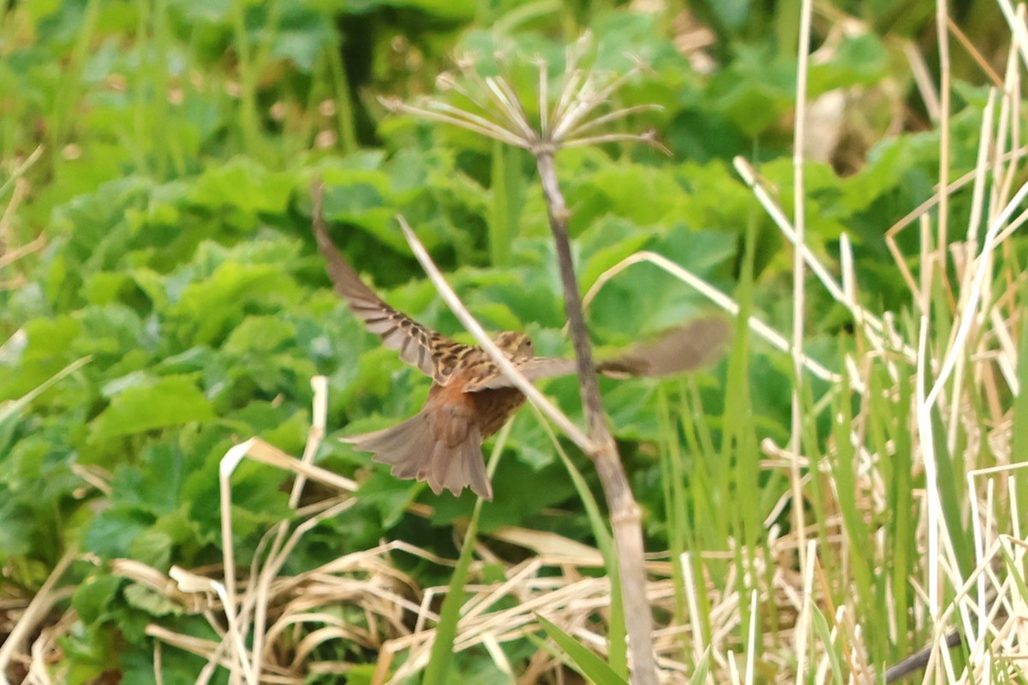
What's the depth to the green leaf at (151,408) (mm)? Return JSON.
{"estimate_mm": 801}
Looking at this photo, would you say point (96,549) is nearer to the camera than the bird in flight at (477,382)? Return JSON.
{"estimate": false}
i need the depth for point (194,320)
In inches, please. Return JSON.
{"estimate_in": 34.2}
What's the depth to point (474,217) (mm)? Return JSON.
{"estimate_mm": 1020}
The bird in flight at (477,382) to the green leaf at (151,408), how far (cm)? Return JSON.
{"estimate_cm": 19.0}
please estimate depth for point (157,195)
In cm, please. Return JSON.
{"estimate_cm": 96.3}
